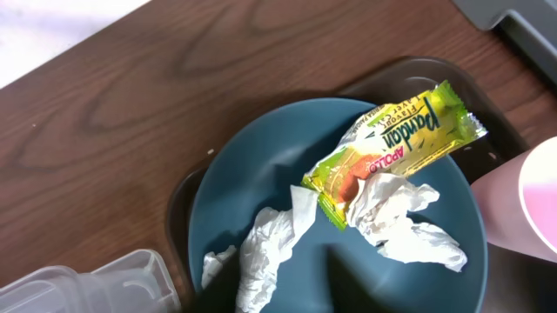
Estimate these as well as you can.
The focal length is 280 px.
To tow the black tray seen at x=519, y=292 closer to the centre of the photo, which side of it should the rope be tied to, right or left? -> Left
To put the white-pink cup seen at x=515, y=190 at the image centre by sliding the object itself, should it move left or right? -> Left
